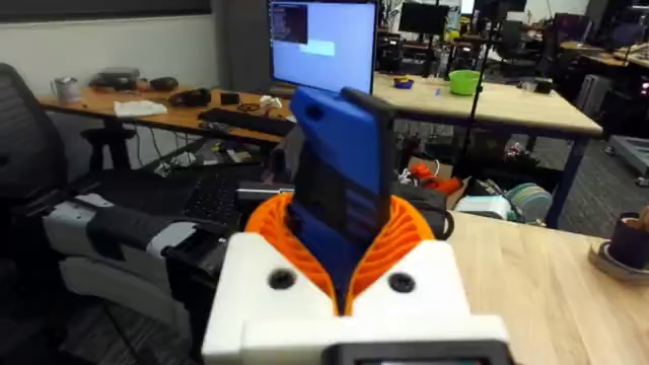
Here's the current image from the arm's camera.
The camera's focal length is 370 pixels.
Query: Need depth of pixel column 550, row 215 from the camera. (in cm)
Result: 237.6cm.
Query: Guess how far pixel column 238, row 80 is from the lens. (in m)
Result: 4.449m.
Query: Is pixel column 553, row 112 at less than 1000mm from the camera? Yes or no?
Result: No.
